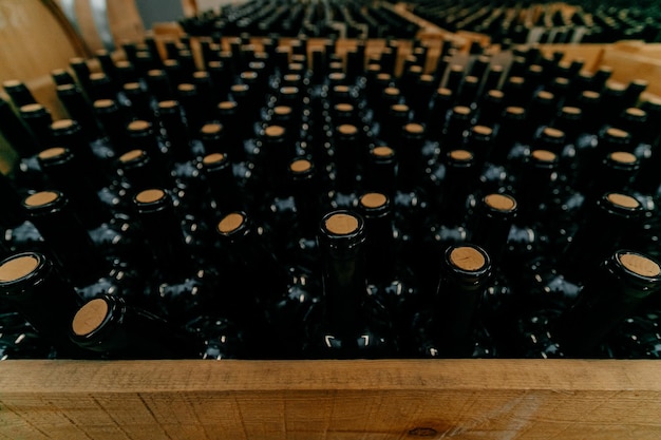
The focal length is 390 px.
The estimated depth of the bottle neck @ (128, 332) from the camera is two hundred twenty-six millimetres.
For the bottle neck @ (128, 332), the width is thirty millimetres.
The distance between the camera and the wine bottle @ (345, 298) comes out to two hundred forty-three millimetres.
